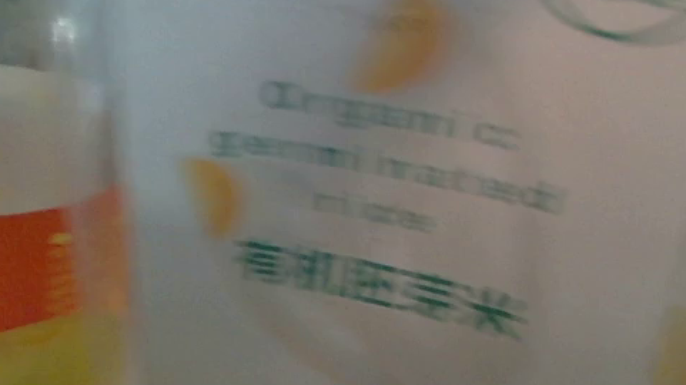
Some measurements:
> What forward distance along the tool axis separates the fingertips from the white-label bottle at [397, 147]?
~3.3 cm
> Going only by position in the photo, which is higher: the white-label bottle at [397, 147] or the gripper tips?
the white-label bottle at [397, 147]
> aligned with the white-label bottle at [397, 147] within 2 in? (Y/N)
Y
